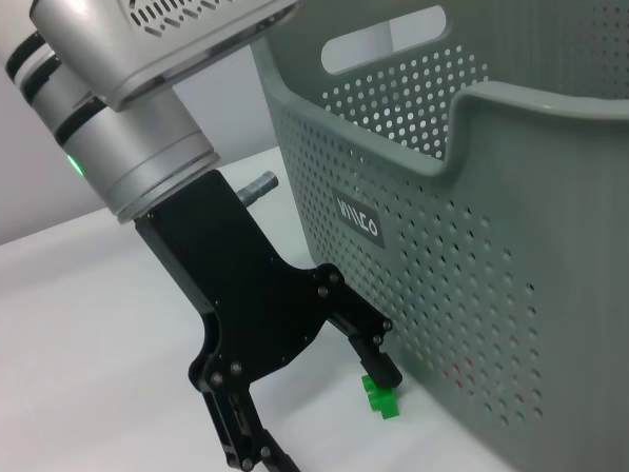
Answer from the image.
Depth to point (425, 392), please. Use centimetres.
Depth: 35.7 cm.
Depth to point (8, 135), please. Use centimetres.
Depth: 65.8 cm.
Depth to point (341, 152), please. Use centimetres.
Depth: 31.9 cm.
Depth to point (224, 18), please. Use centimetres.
Depth: 24.2 cm.
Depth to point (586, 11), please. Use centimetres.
Depth: 46.8 cm.
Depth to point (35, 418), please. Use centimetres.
Depth: 41.5 cm.
